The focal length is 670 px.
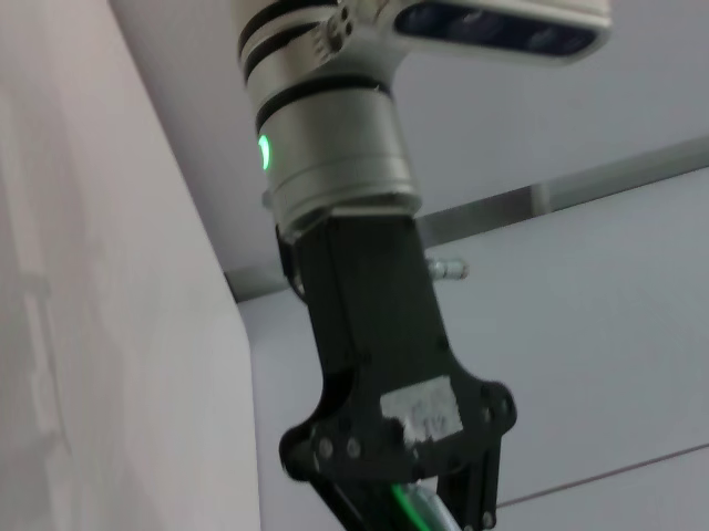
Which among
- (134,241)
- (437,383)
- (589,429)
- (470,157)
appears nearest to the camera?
(437,383)

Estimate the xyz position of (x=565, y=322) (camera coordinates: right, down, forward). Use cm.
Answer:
(21.5, 5.9, 71.2)

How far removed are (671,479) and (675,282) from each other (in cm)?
24.3

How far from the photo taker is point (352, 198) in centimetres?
20.9

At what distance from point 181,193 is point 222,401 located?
0.204 meters

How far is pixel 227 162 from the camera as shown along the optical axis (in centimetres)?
69.5

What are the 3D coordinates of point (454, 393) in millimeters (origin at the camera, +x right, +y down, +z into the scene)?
(29, 39, 207)

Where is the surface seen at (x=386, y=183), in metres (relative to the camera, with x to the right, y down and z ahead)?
(0.008, -0.027, 0.211)

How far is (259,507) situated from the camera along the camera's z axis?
0.644 metres

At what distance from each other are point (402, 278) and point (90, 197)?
0.257 metres

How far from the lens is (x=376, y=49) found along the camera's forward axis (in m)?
0.212

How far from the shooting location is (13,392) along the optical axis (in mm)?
262

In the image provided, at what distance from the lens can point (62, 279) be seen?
330 mm

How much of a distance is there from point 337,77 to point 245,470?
0.492 meters

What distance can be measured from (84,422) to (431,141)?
1.695ft

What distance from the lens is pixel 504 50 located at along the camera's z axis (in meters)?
0.193

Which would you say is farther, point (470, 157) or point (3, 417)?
point (470, 157)

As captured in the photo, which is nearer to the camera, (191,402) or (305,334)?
(191,402)

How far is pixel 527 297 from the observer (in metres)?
0.759

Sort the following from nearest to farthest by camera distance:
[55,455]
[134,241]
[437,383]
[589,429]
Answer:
[437,383] → [55,455] → [134,241] → [589,429]

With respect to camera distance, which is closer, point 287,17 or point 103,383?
point 287,17

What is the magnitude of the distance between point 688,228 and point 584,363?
24.0 centimetres

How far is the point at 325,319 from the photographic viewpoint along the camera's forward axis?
21.0cm
